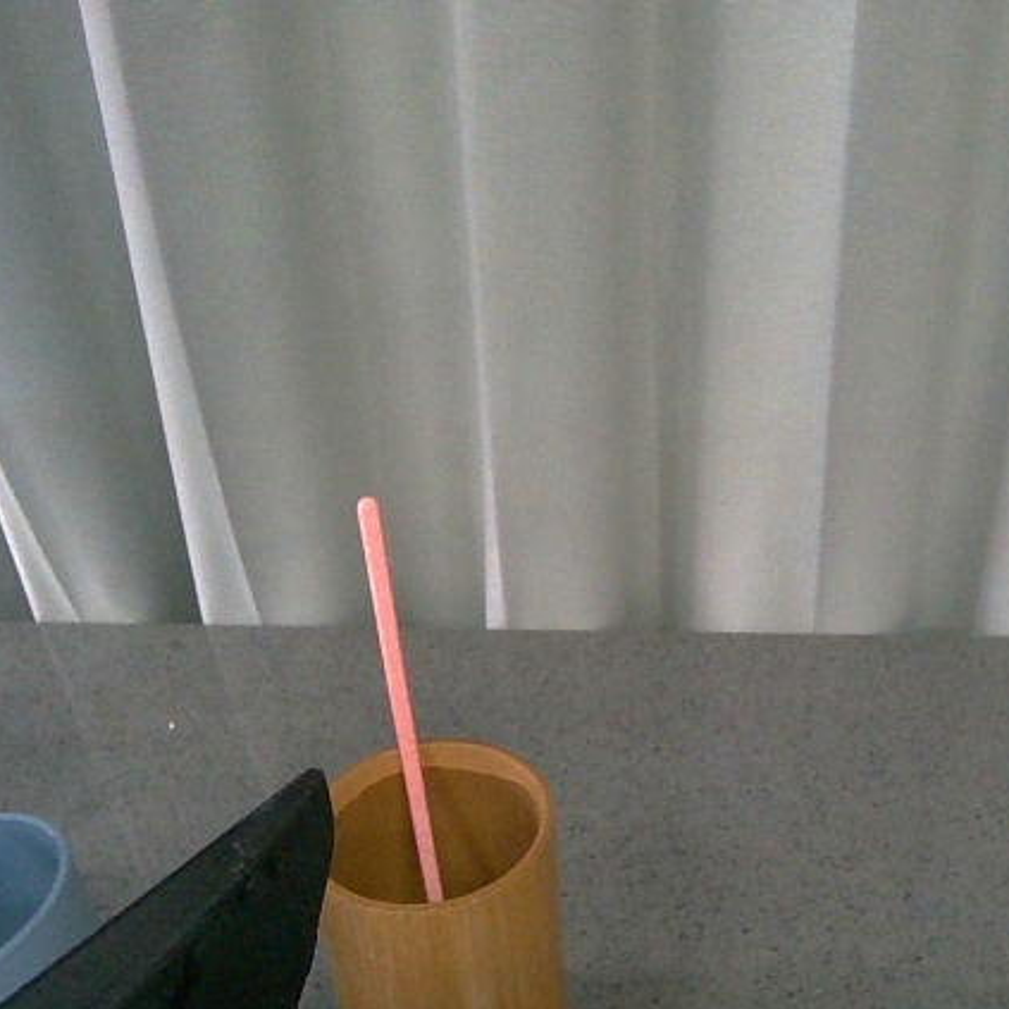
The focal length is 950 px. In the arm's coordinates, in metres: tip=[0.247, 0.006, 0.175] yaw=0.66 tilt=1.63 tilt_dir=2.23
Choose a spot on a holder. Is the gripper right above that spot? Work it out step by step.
Holder: at (447, 991)
Where the gripper would land: below the picture
Gap right in the picture: about -0.068 m
Gap up in the picture: about 0.125 m
Picture right, in the arm's axes = (cos(yaw), sin(yaw)) = (cos(0.66), sin(0.66)) = (0.790, 0.613)
Picture up, in the arm's axes = (-sin(yaw), cos(yaw)) = (-0.613, 0.790)
Move = gap right * picture right + gap up * picture up = -0.068 * (0.790, 0.613) + 0.125 * (-0.613, 0.790) = (-0.130, 0.057) m
Goal = tip + move = (0.247, 0.006) + (-0.130, 0.057) = (0.117, 0.063) m
Distance to move = sqrt((-0.130)^2 + 0.057^2) = 0.142 m
Lined up (within 0.02 m)? 0.142 >= 0.02, so no
